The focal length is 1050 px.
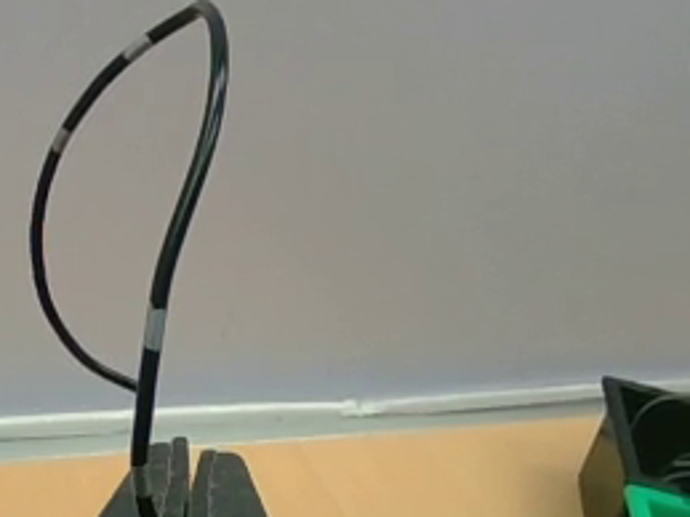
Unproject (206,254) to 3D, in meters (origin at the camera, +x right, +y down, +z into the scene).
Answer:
(-0.086, -0.002, 0.643)

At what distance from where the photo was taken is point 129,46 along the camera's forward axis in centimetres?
54.7

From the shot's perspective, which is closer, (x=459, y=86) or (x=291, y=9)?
(x=291, y=9)

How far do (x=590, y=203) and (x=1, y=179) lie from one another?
1.350 feet

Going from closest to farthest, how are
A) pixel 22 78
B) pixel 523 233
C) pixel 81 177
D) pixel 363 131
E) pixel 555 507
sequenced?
1. pixel 22 78
2. pixel 81 177
3. pixel 363 131
4. pixel 555 507
5. pixel 523 233

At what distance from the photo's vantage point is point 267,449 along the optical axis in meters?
0.673

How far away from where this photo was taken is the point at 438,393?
79.3 cm

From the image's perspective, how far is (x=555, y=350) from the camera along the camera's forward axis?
32.50 inches

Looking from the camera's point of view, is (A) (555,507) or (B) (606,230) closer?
(A) (555,507)

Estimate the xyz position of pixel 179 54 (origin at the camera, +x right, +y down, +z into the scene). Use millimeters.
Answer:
(-91, -110, 572)

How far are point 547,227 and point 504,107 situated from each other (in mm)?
110

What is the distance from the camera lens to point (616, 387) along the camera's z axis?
0.693 metres

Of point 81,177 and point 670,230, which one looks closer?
point 81,177

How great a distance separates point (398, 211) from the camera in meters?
0.691

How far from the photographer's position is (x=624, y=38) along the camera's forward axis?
698 mm

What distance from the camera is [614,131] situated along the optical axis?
737 millimetres

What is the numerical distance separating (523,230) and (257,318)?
200 mm

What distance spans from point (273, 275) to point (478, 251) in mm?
154

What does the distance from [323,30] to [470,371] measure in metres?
0.309

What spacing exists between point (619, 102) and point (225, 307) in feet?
0.969

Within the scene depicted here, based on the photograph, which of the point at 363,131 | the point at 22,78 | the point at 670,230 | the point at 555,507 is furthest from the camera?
the point at 670,230

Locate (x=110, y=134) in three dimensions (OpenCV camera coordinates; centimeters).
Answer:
(-13.1, -6.8, 57.7)

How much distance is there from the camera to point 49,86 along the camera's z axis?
0.547 meters
